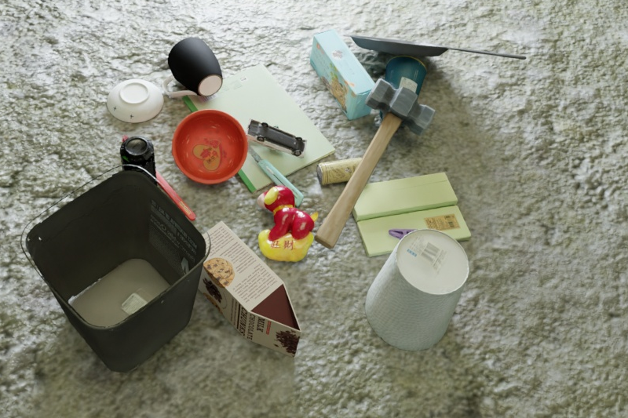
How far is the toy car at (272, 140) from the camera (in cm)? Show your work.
Edges: (247, 128), (304, 147)
True size ≈ 10.8 cm
Apparent size = √((304 − 247)² + (147 − 128)²) = 60 px
Focal length ≈ 720 px
Distance = focal length × true size / apparent size = 720 × 10.8 / 60 = 129.6 cm
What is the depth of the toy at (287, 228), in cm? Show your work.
Edges: (283, 185), (283, 262)
True size ≈ 12.4 cm
Apparent size = 262 − 185 = 77 px
Distance = focal length × true size / apparent size = 720 × 12.4 / 77 = 115.9 cm
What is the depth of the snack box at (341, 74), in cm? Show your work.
Edges: (315, 34), (370, 113)
True size ≈ 18.5 cm
Apparent size = √((370 − 315)² + (113 − 34)²) = 96 px
Distance = focal length × true size / apparent size = 720 × 18.5 / 96 = 138.8 cm
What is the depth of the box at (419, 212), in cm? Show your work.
Edges: (355, 220), (458, 202)
True size ≈ 17.8 cm
Apparent size = √((458 − 355)² + (220 − 202)²) = 105 px
Distance = focal length × true size / apparent size = 720 × 17.8 / 105 = 122.1 cm
